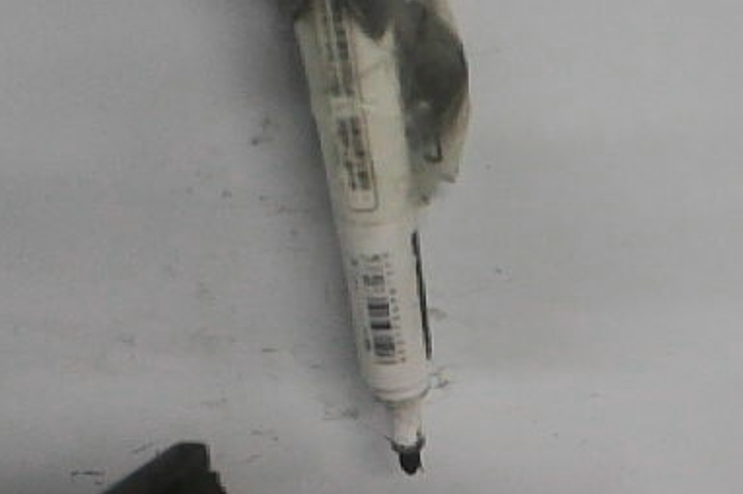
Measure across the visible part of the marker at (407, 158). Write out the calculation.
Physical span ≈ 2.6 cm
Edges: (326, 176), (459, 147)
Span in the image = √((459 - 326)² + (176 - 147)²) = 136 px
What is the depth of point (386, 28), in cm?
15.8
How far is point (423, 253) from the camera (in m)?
0.201
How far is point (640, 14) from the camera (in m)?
0.178
